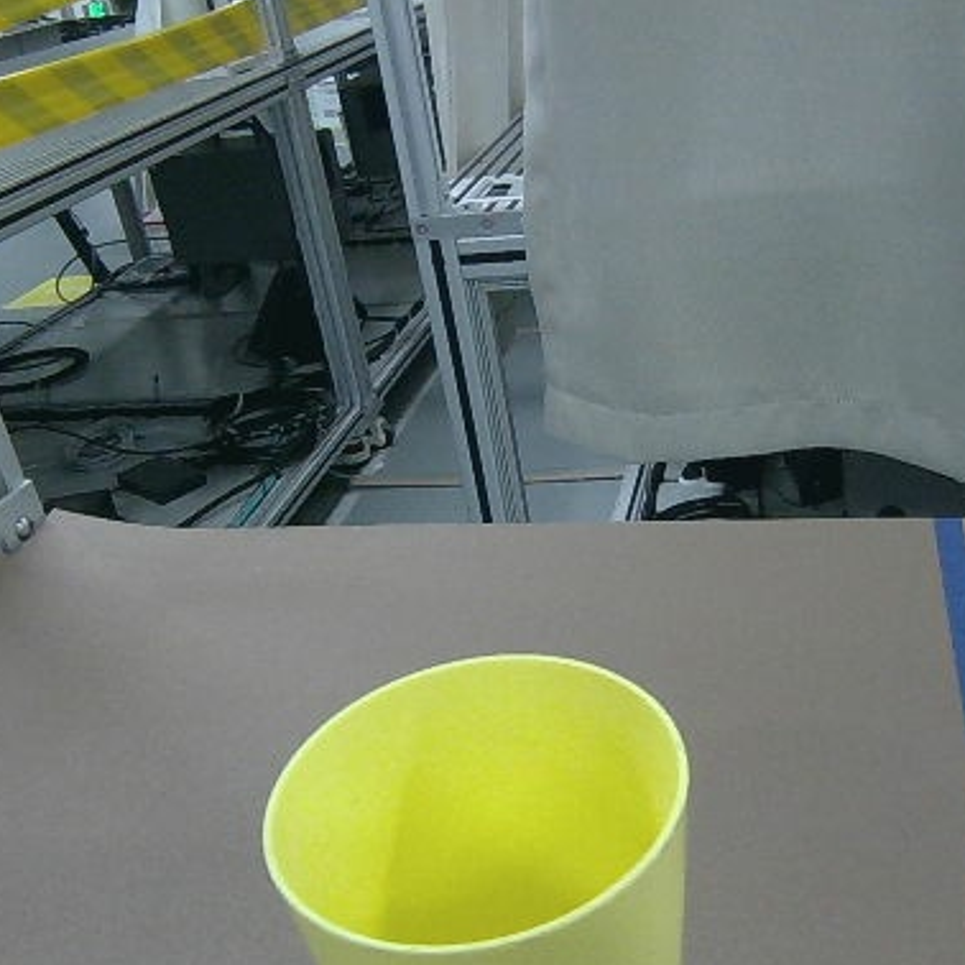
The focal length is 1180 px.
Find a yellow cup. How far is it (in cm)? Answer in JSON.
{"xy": [478, 828], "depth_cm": 25.9}
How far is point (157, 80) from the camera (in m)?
1.776
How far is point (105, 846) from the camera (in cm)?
35.9
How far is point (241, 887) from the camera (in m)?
0.336
